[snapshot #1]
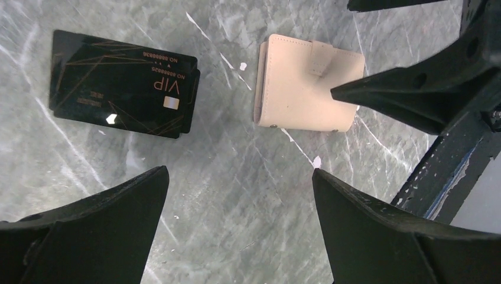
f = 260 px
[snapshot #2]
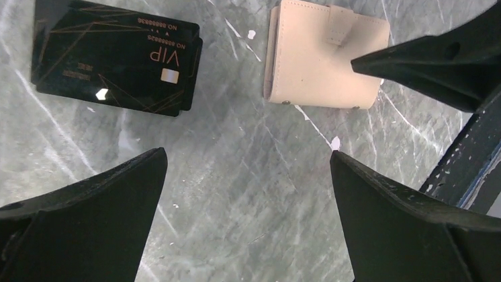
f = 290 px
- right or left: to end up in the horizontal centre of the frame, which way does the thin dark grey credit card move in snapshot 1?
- Right.
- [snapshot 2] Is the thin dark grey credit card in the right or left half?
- Left.
